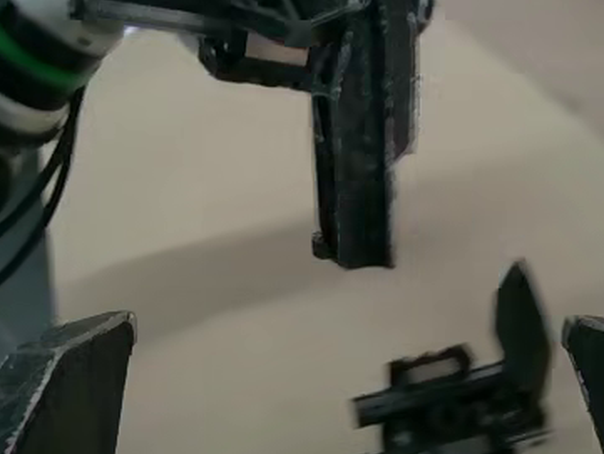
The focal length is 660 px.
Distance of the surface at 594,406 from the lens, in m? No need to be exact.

Approximately 0.09 meters.

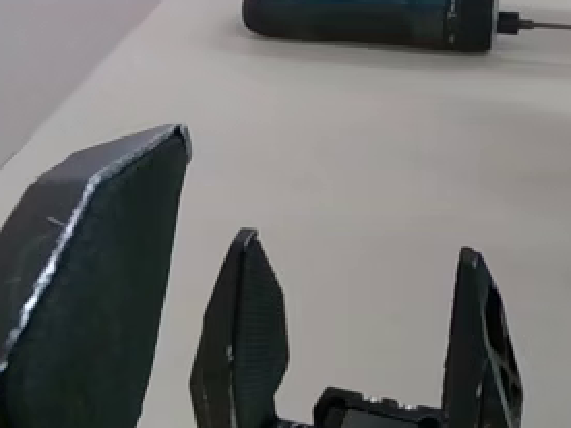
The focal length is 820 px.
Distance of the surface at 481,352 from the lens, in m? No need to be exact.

Approximately 0.16 meters.

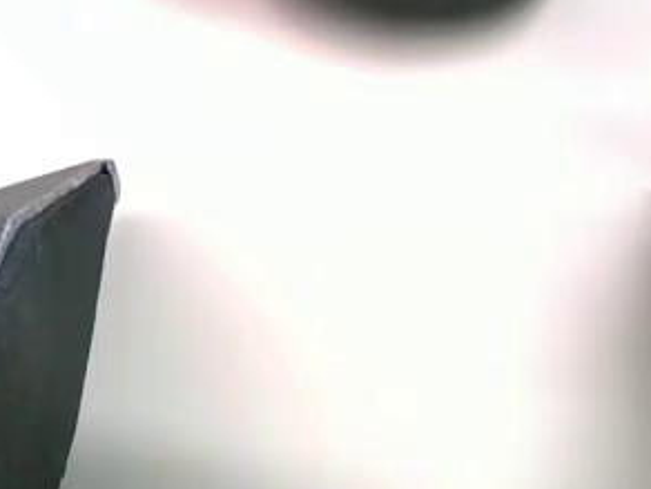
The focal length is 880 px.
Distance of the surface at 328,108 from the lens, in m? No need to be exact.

Approximately 0.12 meters.

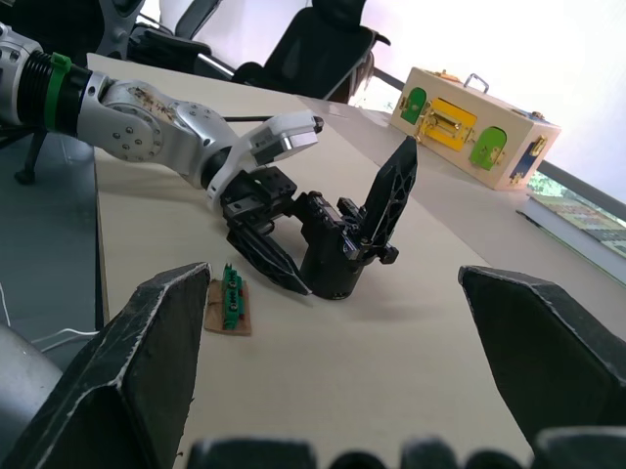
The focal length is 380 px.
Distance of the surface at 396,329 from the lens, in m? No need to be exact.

Approximately 0.29 meters.

